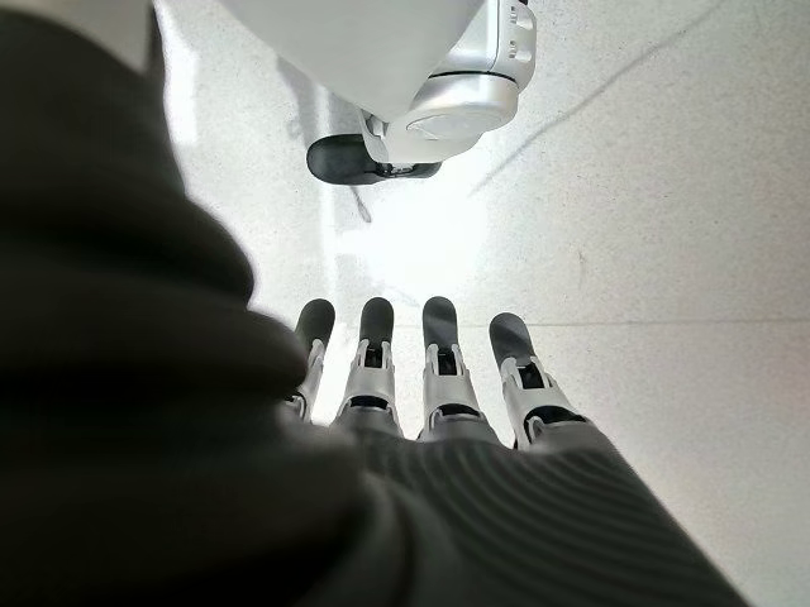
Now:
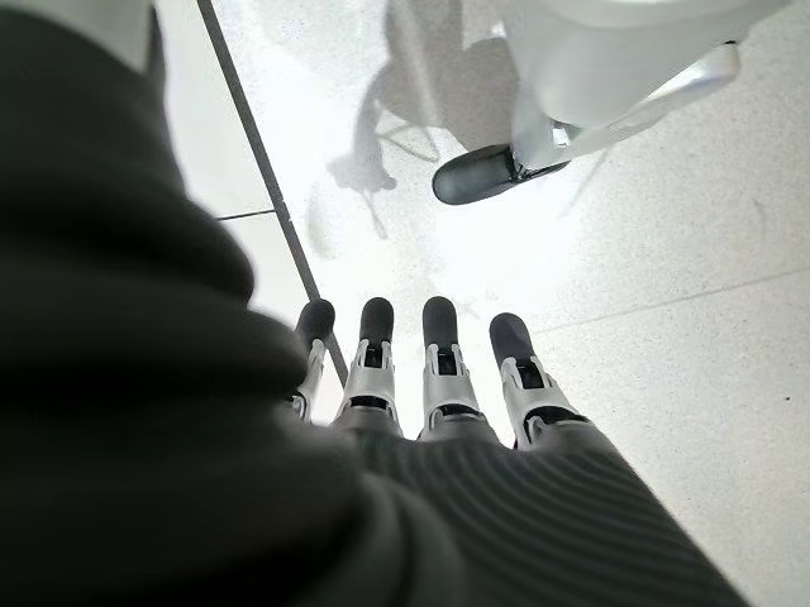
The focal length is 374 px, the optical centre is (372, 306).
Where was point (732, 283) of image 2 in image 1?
[546, 321]
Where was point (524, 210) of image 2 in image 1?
[389, 208]
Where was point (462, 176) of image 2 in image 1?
[334, 156]
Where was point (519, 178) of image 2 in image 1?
[385, 173]
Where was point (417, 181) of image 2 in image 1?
[293, 147]
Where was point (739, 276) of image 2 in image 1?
[553, 316]
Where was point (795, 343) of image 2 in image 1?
[587, 384]
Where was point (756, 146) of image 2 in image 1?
[591, 206]
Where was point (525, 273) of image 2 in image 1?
[379, 269]
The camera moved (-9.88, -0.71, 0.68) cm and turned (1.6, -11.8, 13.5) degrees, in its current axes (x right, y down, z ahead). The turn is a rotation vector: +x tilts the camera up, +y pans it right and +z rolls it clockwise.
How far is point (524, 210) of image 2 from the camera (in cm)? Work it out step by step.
In image 1: (389, 208)
Lens distortion: small
Without the rotation = (389, 208) rotated by (-1.6, 11.8, -13.5) degrees = (444, 206)
Parallax in x = 444 - 524 = -80 px
Pixels from centre = 444 - 372 = 72 px
Depth = (focal length * move right - pixels from centre * move ahead) / parallax = (374 * (-9.88) - 72 * 0.68) / (-80) = (-3695.12 - 48.96) / (-80) = -3744.08 / (-80) = 46.8 cm
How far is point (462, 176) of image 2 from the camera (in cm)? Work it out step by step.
In image 1: (334, 156)
Lens distortion: small
Without the rotation = (334, 156) rotated by (-1.6, 11.8, -13.5) degrees = (378, 173)
Parallax in x = 378 - 462 = -84 px
Pixels from centre = 378 - 372 = 6 px
Depth = (focal length * move right - pixels from centre * move ahead) / parallax = (374 * (-9.88) - 6 * 0.68) / (-84) = (-3695.12 - 4.08) / (-84) = -3699.2 / (-84) = 44.0 cm
